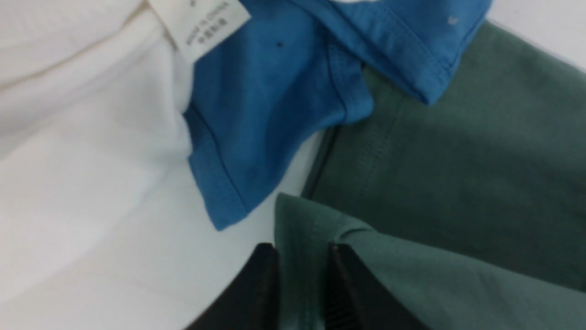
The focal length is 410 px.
**Question:** Can you tell me which is farther away, point <46, 288> or point <138, 94>?
**Answer:** point <46, 288>

**Question:** hey which is further back, point <78, 60> or point <327, 107>
**Answer:** point <327, 107>

**Question:** Can you see whether point <265, 265> or point <195, 289> is farther from the camera?
**Answer:** point <195, 289>

**Question:** How far from the camera would you say point <561, 29> is, in centimetres? Digits only.
**Answer:** 19.2

**Question:** Give the 3D distance separating point <78, 60> and point <138, 94>. Report lengths in centimetres. Digits only.
**Answer:** 2.1

